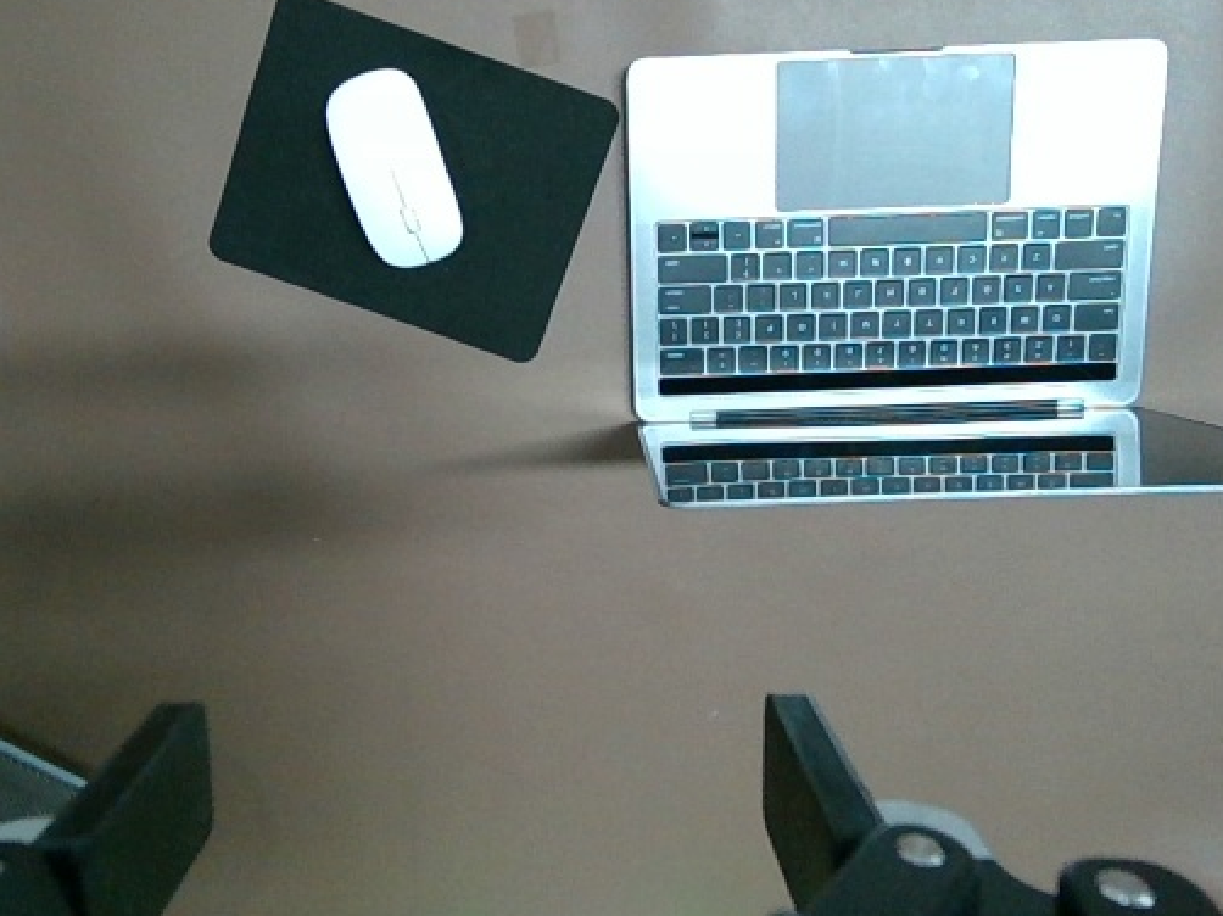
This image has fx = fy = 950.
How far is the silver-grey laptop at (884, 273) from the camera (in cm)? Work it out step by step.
Physical size ≈ 29.9 cm
Opposite edges: (632, 283), (1148, 263)
Size in pixels = √((1148 − 632)² + (283 − 263)²) = 516 px
Depth = focal length × physical size / size in pixels = 950 × 29.9 / 516 = 55.0 cm
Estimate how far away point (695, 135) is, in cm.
53.5
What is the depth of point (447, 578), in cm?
59.8
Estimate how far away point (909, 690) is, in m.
0.604
